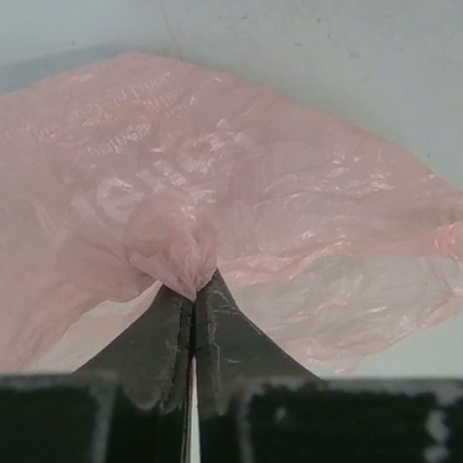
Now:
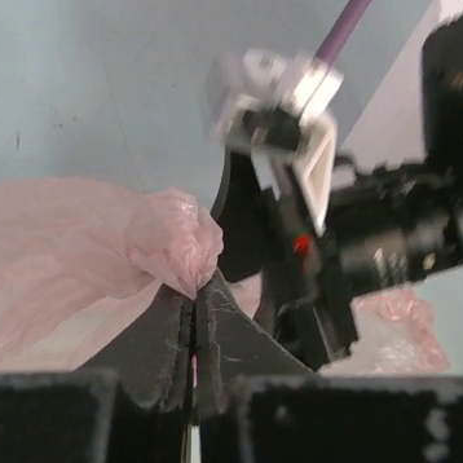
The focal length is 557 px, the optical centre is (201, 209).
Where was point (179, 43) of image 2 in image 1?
out of view
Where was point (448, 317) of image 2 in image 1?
out of view
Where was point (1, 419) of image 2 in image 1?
on the gripper
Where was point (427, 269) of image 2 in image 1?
moved
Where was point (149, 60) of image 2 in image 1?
out of view
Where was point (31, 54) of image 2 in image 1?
[78, 11]
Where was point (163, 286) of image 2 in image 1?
on the gripper
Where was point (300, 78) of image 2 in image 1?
moved
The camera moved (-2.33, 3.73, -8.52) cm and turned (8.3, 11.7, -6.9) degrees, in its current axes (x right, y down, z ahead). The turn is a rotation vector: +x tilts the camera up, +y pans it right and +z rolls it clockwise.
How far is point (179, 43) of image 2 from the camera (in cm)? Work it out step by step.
Same point in image 1: out of view, so can't triangulate
Depth ≈ 70.8 cm
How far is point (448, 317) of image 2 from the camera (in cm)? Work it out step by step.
Same point in image 1: out of view, so can't triangulate
Depth ≈ 63.8 cm
